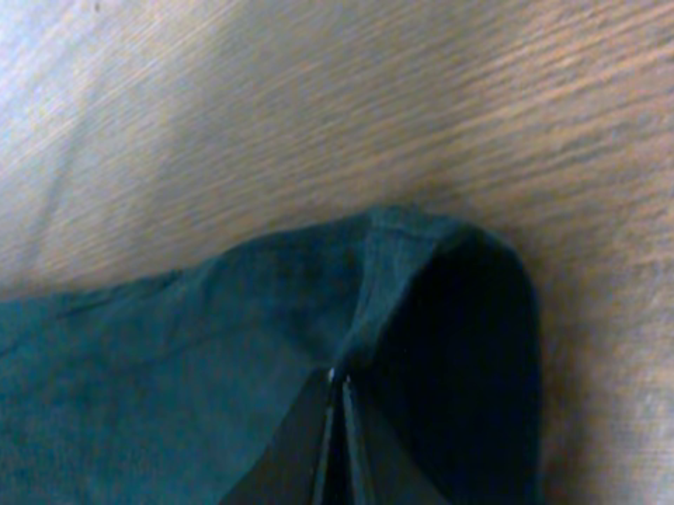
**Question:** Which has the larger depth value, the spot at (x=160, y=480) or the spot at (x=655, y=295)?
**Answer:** the spot at (x=160, y=480)

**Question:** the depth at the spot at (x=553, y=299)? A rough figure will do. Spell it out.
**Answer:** ten centimetres

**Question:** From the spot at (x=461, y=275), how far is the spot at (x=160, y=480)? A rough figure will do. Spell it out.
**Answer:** thirteen centimetres

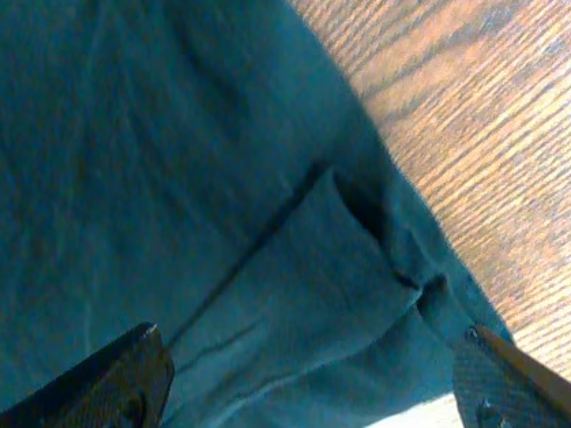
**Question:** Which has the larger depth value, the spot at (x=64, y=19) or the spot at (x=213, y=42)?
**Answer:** the spot at (x=64, y=19)

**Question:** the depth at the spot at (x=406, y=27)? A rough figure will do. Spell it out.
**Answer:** thirteen centimetres

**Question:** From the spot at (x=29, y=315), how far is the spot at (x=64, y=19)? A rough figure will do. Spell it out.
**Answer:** seventeen centimetres

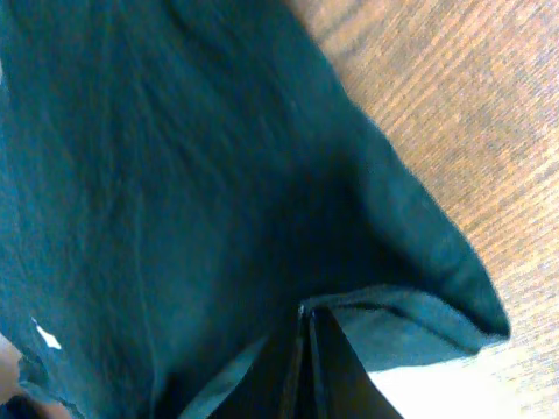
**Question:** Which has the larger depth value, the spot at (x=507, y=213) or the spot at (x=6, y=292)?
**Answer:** the spot at (x=6, y=292)

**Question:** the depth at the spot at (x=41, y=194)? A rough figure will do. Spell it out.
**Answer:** thirty centimetres

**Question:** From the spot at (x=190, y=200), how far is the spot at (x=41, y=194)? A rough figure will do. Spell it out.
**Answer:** sixteen centimetres

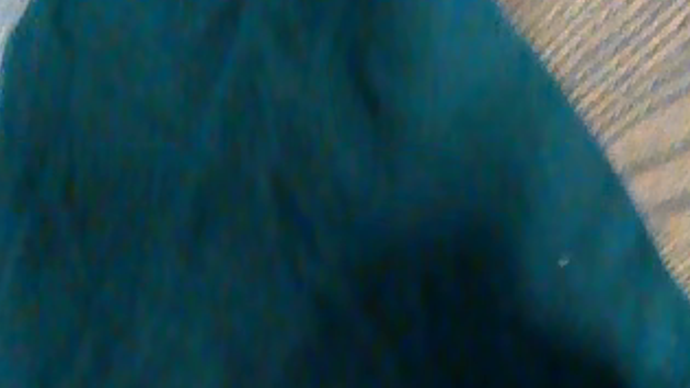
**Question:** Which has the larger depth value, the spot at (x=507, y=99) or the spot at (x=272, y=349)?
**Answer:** the spot at (x=272, y=349)

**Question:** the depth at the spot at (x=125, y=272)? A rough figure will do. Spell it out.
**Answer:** twenty-six centimetres

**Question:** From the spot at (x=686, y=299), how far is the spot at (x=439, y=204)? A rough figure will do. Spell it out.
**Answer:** six centimetres

